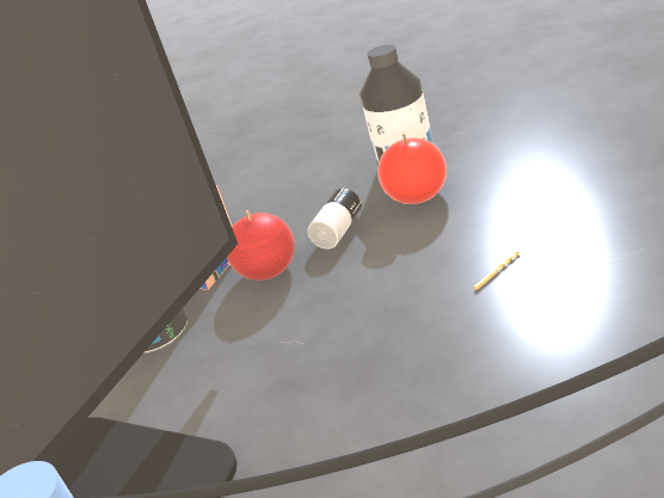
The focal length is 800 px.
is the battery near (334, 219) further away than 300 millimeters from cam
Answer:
yes
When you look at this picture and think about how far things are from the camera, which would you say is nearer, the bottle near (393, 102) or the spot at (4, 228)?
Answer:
spot at (4, 228)
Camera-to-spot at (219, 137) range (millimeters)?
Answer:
1098
